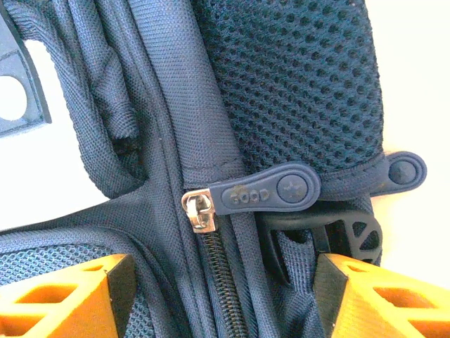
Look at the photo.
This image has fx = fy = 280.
- How do I reposition the tool tip sideways and up or down so it's aimed at the zip puller near (264, 191)? Roughly is fine. Reply in plain English.
- The in-plane displacement between the gripper axis and the zip puller near (264, 191) amounts to 1 centimetre to the right and 3 centimetres up.
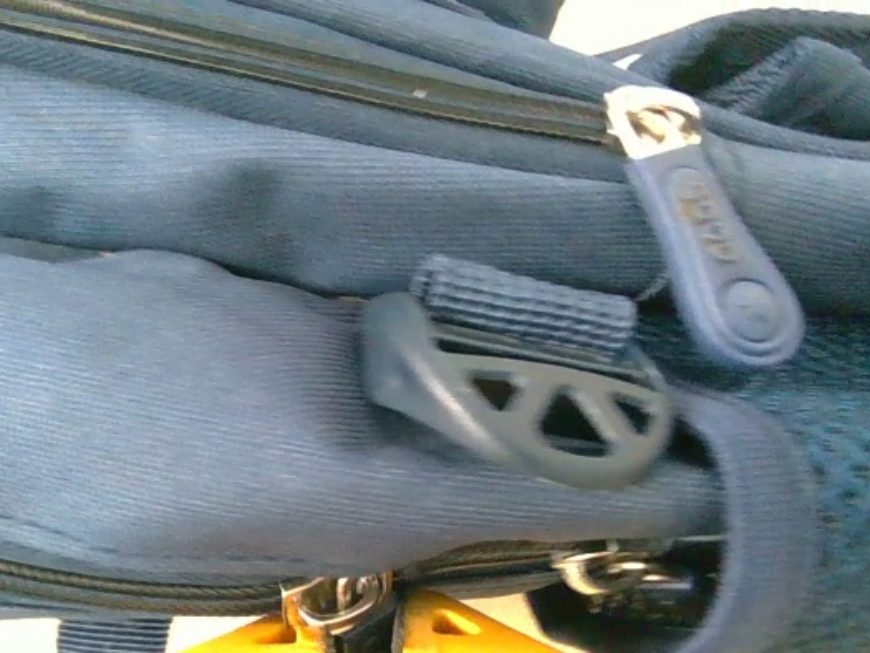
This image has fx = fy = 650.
- How do I reposition the tool tip sideways and up or down so it's aimed at the grey buckle near (522, 390)? Roughly is fine. Reply in plain English.
- The in-plane displacement between the gripper axis and the grey buckle near (522, 390) amounts to 2 centimetres to the right and 4 centimetres up.
